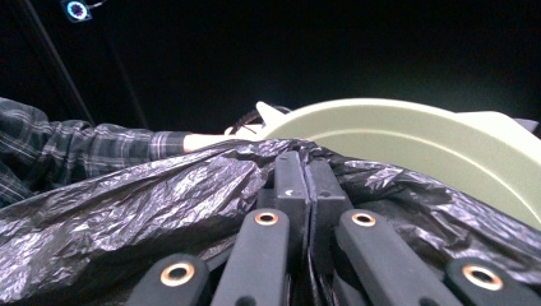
- Estimate the camera's range to pixel (363, 12). A rough figure will do.
- 104 cm
- Which is closer: pixel (83, 168), pixel (540, 180)?
- pixel (540, 180)
- How far back from the lens is pixel (453, 105)? A rough figure will do.
- 129 cm
- Report the point-to-point distance between pixel (377, 92) and pixel (83, 168). A rough figure will do.
- 116 cm
